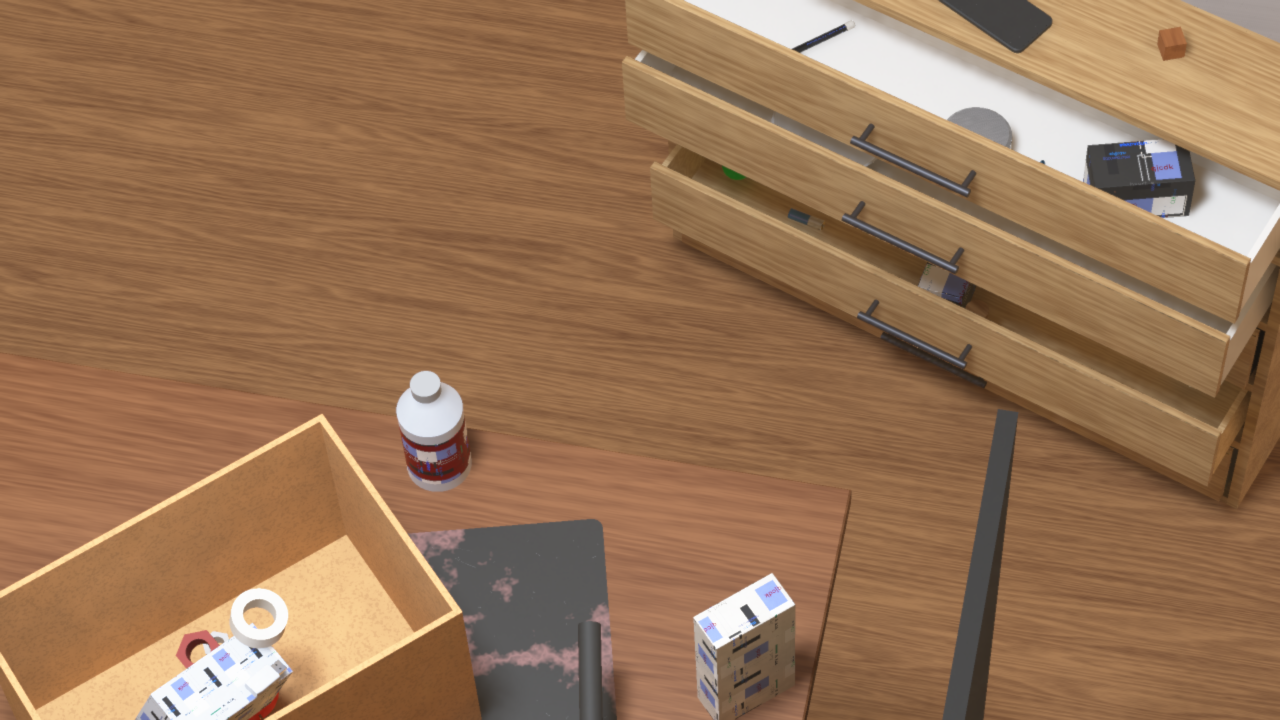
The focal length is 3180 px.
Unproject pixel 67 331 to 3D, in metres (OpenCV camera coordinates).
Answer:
(-0.803, -0.040, 4.461)

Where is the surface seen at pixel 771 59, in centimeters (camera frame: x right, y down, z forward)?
(15.8, -36.1, 382.5)

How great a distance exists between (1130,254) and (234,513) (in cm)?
119.4

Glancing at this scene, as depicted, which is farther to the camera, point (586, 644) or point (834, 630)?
point (834, 630)

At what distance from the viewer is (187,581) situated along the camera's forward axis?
3.112 metres

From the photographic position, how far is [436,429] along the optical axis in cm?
315.6

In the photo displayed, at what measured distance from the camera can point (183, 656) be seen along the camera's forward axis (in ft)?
10.069

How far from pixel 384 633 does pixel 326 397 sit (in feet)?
4.132

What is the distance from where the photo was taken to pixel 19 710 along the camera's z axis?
9.831ft

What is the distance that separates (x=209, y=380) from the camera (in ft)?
14.458

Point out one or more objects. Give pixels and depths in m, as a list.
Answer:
- USB stick (265, 678): 2.966 m

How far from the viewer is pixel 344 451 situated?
301.9cm

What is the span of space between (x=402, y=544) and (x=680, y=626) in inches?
12.89

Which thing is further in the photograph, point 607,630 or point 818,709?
point 818,709

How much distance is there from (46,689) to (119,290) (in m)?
1.457

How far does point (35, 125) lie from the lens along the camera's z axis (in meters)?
4.663

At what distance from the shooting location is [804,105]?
12.666ft

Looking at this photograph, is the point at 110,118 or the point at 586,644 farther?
the point at 110,118
